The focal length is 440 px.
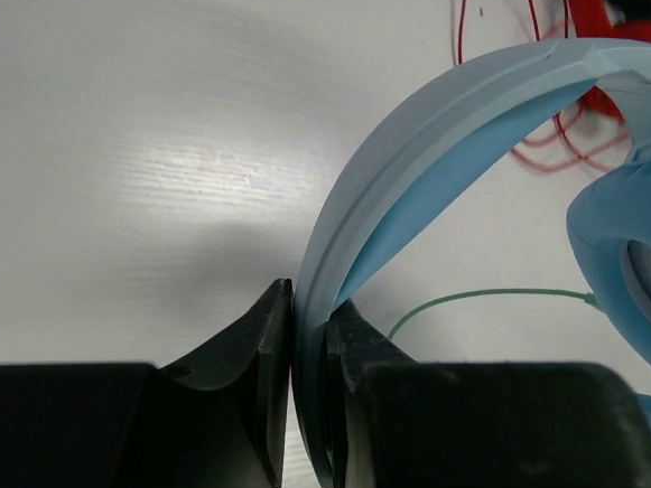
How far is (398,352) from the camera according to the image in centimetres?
8.8

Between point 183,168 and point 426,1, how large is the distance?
0.239 metres

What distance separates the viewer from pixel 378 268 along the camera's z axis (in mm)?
119

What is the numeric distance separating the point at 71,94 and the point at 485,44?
322 millimetres

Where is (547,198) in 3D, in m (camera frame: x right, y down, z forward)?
(0.202, -0.041, 0.395)

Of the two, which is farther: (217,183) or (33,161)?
(217,183)

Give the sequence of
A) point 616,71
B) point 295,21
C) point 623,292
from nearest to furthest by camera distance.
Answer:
point 616,71 → point 623,292 → point 295,21

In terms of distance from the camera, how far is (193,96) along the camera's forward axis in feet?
0.783

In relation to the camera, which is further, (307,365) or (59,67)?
(59,67)

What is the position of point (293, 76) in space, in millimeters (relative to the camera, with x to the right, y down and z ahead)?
(-20, -104, 272)

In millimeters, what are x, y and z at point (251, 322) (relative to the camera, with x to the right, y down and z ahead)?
(-17, 19, 104)

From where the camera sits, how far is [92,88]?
21.3 cm

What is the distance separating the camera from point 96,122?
0.700 ft

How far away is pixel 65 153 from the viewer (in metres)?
0.205

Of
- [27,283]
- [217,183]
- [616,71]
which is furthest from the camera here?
[217,183]

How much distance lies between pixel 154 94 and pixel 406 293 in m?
0.199

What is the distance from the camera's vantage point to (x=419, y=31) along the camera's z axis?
1.089 feet

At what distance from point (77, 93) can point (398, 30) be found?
0.730ft

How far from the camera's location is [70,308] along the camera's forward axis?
20.1 centimetres

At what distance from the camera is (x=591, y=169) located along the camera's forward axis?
0.437 m

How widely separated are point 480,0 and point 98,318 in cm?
38.2

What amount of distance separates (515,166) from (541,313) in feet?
0.426

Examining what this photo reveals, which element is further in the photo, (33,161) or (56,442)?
(33,161)
